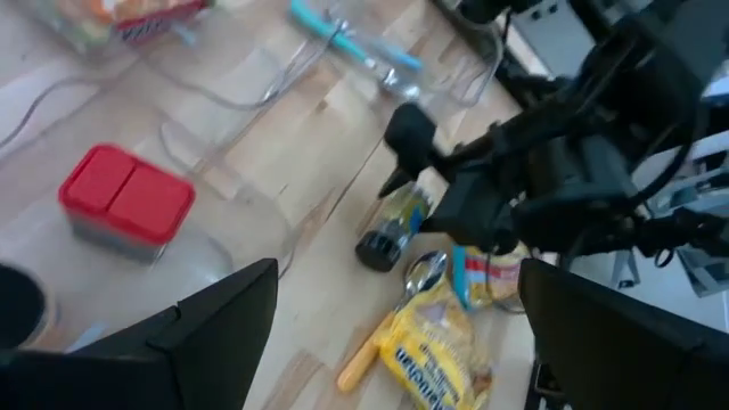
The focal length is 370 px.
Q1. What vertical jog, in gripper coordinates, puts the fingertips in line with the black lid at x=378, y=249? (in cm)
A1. down: 11.0 centimetres

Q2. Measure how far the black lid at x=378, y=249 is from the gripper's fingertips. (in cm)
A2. about 26.2 centimetres

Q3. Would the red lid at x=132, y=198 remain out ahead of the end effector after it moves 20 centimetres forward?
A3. no

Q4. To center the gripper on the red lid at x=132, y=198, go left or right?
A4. left

